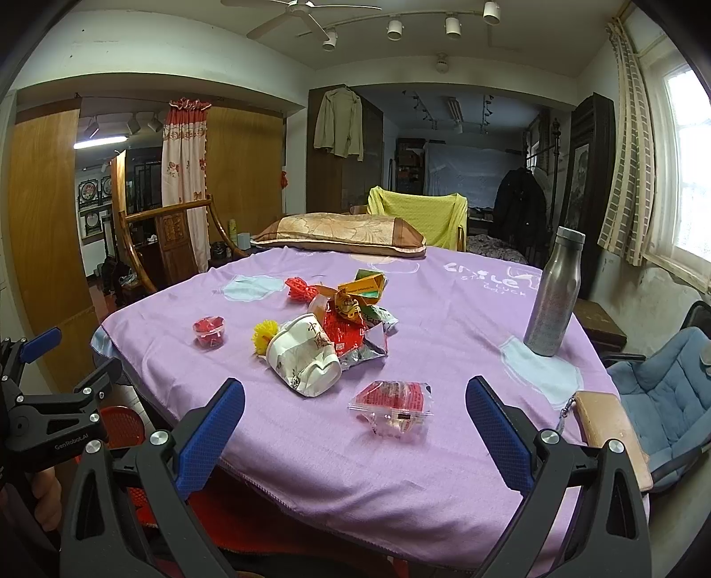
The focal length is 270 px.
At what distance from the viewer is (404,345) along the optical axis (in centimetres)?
39.9

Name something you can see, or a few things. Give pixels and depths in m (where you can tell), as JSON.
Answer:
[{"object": "clear pack", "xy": [392, 407]}, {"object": "crushed cup", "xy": [305, 356], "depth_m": 0.318}]

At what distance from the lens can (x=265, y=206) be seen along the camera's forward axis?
8.481ft

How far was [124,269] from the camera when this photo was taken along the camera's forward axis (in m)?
2.743

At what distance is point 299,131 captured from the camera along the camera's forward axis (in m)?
2.436

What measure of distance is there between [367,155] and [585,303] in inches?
106.82

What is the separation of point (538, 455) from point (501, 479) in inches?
7.54

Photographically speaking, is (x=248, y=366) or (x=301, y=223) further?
(x=301, y=223)

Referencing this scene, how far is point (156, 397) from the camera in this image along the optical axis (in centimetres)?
28.1

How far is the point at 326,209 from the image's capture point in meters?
2.671

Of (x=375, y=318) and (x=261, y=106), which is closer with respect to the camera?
(x=375, y=318)

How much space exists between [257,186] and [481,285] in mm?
2440

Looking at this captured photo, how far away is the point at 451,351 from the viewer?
388 mm

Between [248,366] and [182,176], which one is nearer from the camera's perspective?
[248,366]

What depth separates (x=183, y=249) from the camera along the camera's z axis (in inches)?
44.16

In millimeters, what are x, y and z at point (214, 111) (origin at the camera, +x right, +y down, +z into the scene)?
(-1169, -1592, 1627)

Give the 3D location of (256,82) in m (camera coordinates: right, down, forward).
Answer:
(-0.827, -1.837, 1.613)

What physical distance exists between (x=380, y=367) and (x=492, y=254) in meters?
2.688
